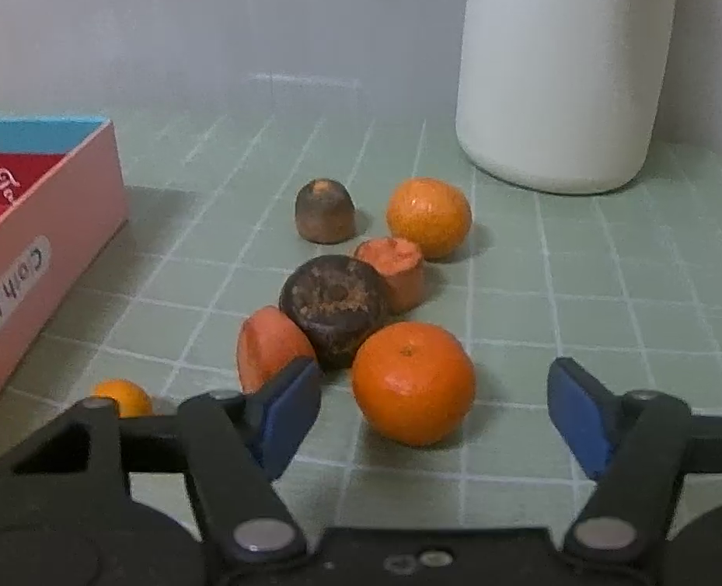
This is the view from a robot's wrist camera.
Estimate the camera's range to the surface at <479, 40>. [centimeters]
31 centimeters
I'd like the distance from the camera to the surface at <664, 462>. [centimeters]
7 centimeters
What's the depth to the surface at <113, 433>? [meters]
0.08 meters
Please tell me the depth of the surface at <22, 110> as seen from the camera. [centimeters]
54 centimeters
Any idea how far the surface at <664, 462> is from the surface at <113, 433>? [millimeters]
81 millimeters
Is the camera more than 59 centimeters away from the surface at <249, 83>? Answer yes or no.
no
